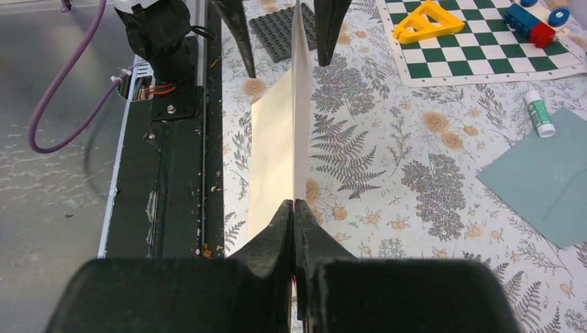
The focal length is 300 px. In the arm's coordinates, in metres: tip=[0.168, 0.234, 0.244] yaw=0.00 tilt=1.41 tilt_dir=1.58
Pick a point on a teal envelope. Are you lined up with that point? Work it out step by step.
Teal envelope: pixel (534, 177)
Going straight down, the gripper lands at: (302, 288)
Error right in the picture ≈ 0.331 m
Error up in the picture ≈ 0.147 m
Picture right, in the arm's axes = (cos(yaw), sin(yaw)) = (cos(0.00), sin(0.00)) = (1.000, 0.000)
Picture up, in the arm's axes = (-sin(yaw), cos(yaw)) = (0.000, 1.000)
Move = error right * picture right + error up * picture up = 0.331 * (1.000, 0.000) + 0.147 * (0.000, 1.000) = (0.331, 0.147) m
Goal = tip + move = (0.168, 0.234) + (0.331, 0.147) = (0.499, 0.381) m
Distance to move = sqrt(0.331^2 + 0.147^2) = 0.362 m
Lined up (within 0.02 m)? 0.362 >= 0.02, so no
